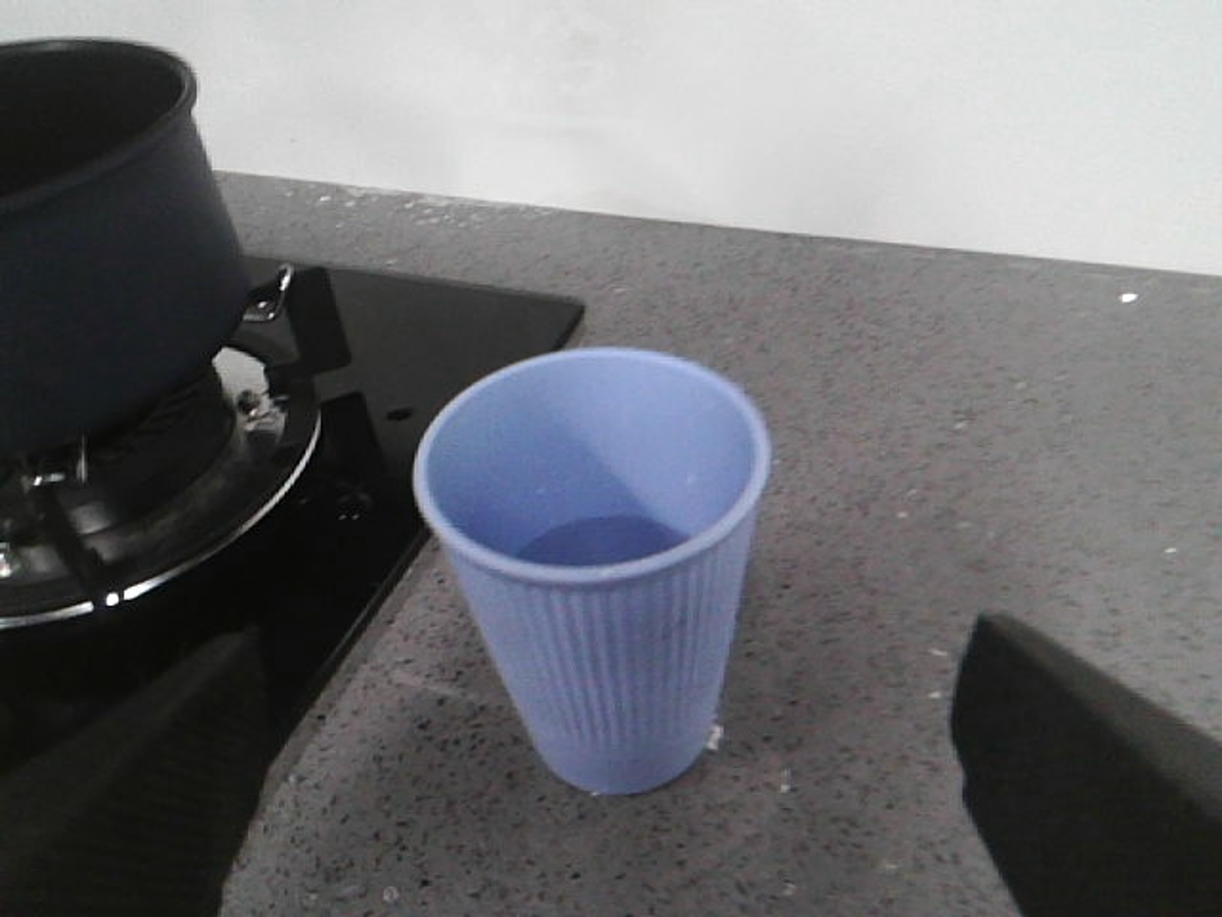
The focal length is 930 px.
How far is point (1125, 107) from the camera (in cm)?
41.6
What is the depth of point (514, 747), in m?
0.28
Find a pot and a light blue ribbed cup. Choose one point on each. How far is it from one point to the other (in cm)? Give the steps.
Pot: at (125, 285), depth ≈ 28.8 cm
Light blue ribbed cup: at (592, 478), depth ≈ 26.1 cm
Difference in the image plane ≈ 15.5 cm
Depth difference = 28.8 - 26.1 = 2.7 cm
Distance = √(difference in the image plane² + depth difference²) = √(15.5² + 2.7²) = 15.7 cm
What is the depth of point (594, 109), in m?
0.50
